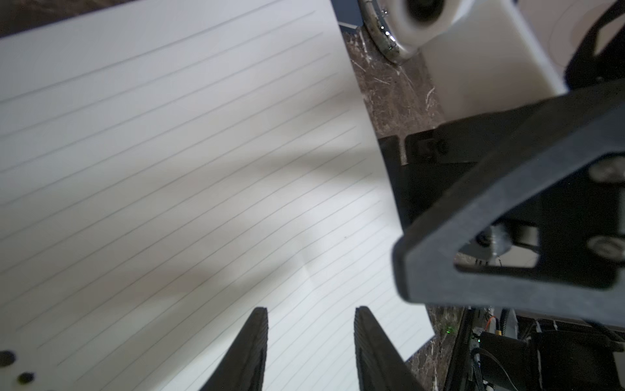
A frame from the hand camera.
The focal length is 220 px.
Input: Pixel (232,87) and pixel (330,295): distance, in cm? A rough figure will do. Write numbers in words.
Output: Thirteen centimetres.
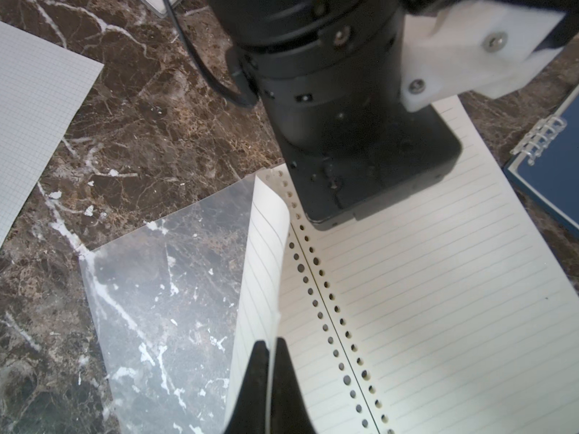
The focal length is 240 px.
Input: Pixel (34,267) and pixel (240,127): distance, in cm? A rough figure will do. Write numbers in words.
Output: Twenty-two centimetres.
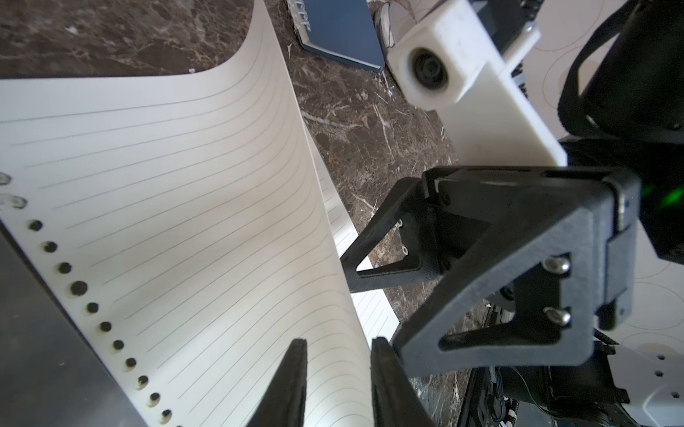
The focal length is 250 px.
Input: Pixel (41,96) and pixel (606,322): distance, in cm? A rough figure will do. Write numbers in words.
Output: Twenty-six centimetres.
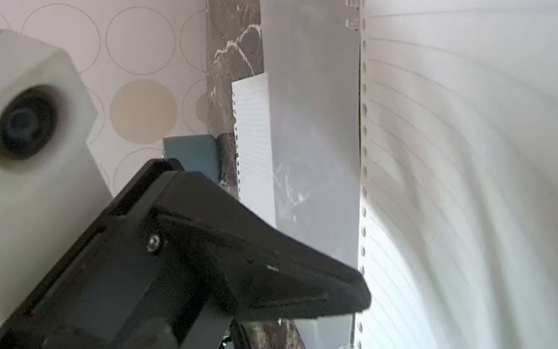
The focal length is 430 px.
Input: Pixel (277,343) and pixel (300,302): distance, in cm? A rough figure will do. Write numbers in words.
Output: Twenty-eight centimetres.
